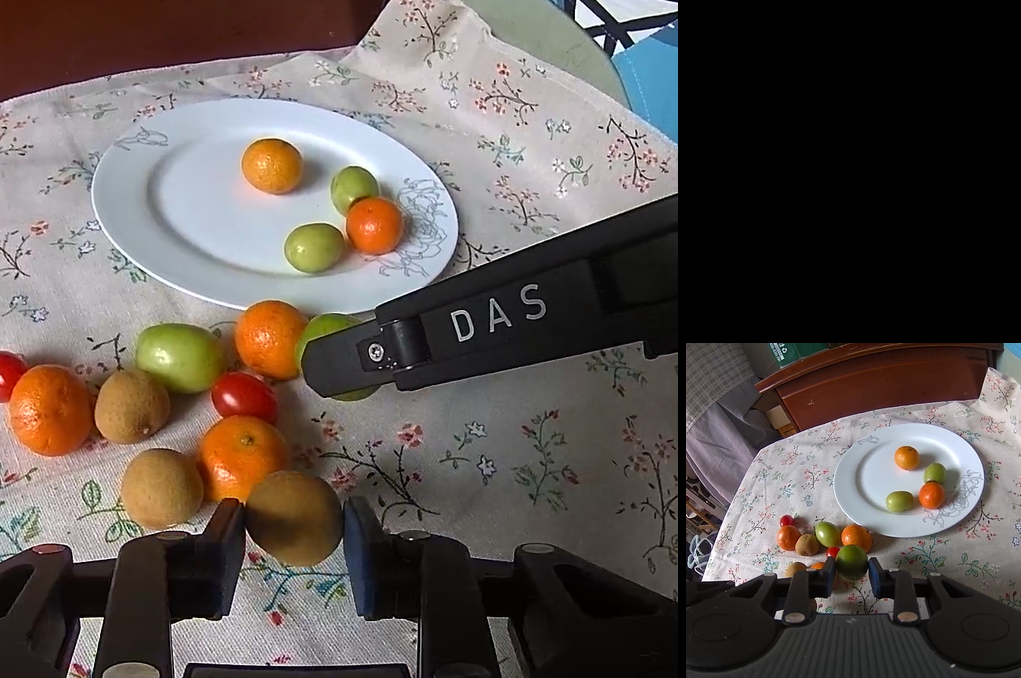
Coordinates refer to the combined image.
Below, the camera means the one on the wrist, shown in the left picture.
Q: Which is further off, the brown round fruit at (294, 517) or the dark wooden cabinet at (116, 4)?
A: dark wooden cabinet
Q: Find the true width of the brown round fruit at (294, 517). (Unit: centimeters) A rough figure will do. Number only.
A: 3
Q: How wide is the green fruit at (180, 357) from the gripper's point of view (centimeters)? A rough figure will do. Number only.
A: 3
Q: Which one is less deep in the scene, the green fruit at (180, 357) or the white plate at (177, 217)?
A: green fruit
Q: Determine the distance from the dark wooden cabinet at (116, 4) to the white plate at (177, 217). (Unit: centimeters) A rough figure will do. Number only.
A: 19
